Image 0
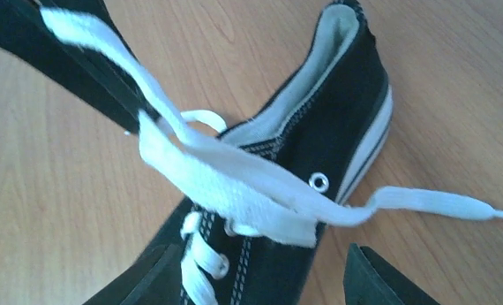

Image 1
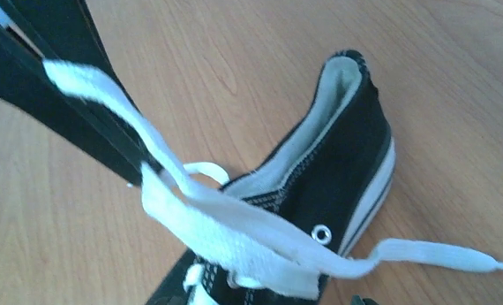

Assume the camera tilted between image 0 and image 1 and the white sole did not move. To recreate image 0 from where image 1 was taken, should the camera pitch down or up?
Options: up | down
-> down
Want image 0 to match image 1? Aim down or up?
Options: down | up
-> up
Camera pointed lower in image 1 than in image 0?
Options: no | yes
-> no
